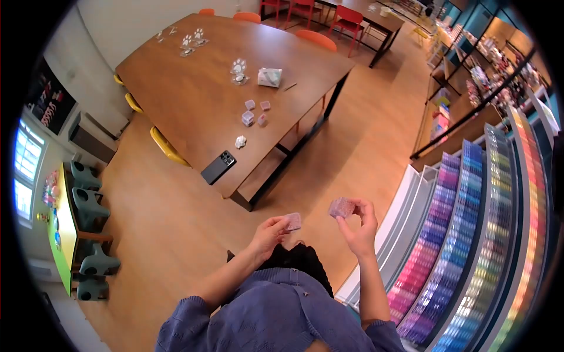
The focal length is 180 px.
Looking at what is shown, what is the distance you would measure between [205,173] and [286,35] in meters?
1.050

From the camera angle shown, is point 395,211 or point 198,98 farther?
point 395,211

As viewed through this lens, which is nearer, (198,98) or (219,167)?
(219,167)

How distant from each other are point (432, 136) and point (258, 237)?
209.8cm

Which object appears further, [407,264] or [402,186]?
[402,186]

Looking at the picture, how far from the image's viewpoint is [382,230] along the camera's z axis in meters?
1.369

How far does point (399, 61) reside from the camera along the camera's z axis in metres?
2.066

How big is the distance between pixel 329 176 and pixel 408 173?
32.40 inches

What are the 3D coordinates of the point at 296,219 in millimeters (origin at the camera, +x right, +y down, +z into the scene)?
(13, 116, 455)

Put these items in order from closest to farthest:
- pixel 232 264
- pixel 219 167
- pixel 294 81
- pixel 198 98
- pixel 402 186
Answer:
1. pixel 232 264
2. pixel 219 167
3. pixel 198 98
4. pixel 294 81
5. pixel 402 186

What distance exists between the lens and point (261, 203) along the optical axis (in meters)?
1.373

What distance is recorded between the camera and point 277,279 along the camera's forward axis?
42.6 centimetres

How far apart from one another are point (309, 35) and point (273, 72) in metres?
0.497

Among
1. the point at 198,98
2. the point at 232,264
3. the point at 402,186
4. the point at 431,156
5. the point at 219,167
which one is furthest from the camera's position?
the point at 402,186

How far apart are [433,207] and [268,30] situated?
5.664 feet

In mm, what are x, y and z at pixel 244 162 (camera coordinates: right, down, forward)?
(-202, -54, 758)

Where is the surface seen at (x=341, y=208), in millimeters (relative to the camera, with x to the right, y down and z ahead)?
(112, 76, 391)

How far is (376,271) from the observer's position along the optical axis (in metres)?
0.334

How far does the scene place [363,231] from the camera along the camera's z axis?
0.348 metres

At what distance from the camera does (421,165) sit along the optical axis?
139.6cm

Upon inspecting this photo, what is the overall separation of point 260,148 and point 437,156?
1589 mm

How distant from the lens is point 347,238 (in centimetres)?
35.4

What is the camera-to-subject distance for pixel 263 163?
1.560 metres
